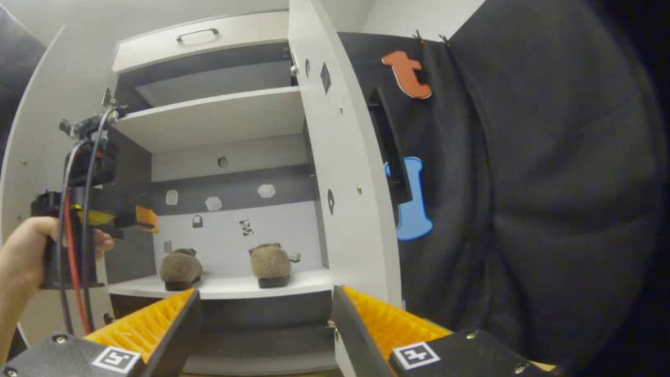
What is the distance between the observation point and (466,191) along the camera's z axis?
36.56 inches

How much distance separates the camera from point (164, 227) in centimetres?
64.1

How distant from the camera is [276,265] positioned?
429mm

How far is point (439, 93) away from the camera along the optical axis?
983mm

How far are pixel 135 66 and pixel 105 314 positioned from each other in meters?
0.691

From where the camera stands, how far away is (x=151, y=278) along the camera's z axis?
520 mm

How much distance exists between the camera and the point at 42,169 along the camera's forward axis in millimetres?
211

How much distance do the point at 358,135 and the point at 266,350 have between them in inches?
20.95

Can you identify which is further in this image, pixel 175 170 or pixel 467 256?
pixel 467 256

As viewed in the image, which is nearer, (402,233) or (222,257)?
(222,257)

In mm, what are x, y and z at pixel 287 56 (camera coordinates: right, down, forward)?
(-107, -403, 620)

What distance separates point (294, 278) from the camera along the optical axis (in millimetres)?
521

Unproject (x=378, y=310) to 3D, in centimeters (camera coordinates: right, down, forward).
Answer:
(2.6, 7.0, 12.1)

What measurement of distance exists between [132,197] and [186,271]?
30.9 centimetres

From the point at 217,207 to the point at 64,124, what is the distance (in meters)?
0.491

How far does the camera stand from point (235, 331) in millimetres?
561

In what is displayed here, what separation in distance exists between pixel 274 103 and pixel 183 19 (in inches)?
63.40

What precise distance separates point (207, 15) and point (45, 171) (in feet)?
6.027

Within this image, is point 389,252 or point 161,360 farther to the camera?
point 389,252

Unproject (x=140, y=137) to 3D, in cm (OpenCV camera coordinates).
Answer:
(-52.8, -16.5, 56.3)

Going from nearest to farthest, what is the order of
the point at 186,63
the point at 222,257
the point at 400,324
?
the point at 400,324 → the point at 186,63 → the point at 222,257

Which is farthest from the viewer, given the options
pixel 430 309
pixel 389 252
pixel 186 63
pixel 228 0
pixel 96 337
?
pixel 228 0

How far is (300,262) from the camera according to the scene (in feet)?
2.287
